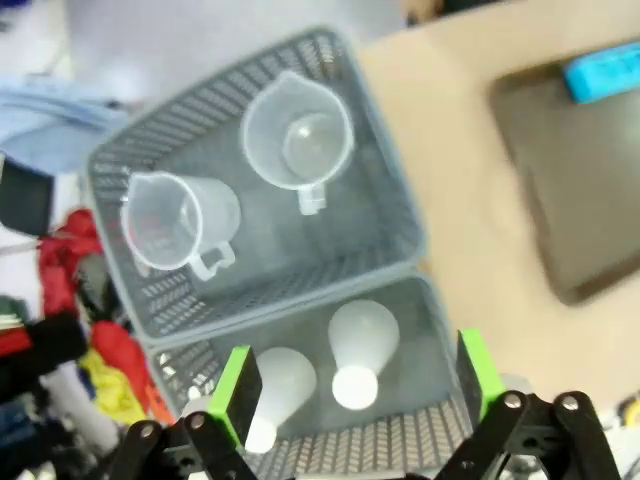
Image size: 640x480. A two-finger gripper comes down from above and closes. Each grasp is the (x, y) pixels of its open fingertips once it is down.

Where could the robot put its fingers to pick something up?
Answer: [[310, 119], [344, 82]]

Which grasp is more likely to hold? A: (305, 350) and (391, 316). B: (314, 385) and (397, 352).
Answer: B

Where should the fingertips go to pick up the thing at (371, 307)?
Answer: [[321, 368], [393, 369]]

